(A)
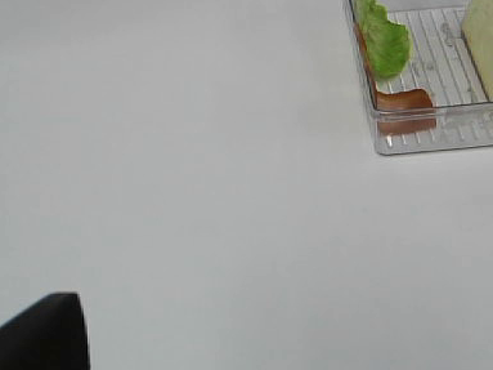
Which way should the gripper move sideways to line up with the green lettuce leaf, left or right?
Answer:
Right.
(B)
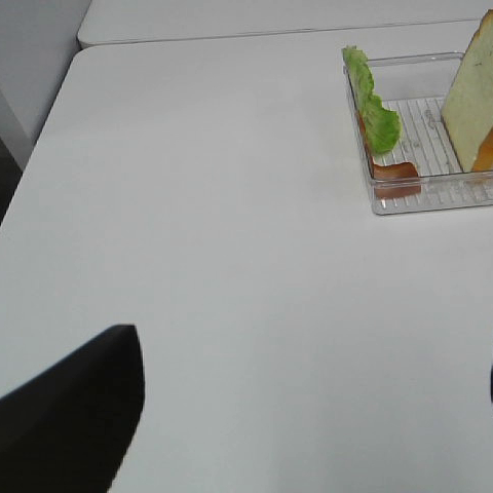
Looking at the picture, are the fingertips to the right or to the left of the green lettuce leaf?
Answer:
Left.
